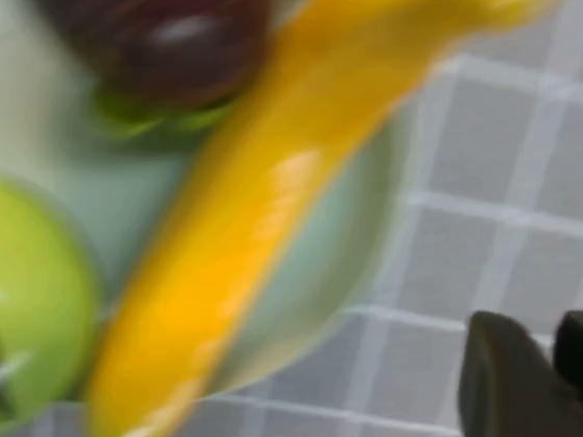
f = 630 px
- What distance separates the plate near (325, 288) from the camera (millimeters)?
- 235 mm
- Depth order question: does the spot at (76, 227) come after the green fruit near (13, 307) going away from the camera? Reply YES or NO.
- YES
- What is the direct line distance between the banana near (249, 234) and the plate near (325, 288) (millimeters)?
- 61 mm
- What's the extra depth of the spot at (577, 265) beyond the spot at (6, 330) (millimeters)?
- 64 mm
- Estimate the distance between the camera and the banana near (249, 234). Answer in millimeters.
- 183 mm
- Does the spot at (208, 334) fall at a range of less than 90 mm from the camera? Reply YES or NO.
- NO
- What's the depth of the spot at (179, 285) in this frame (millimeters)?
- 185 mm
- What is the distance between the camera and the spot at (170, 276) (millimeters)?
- 186 mm
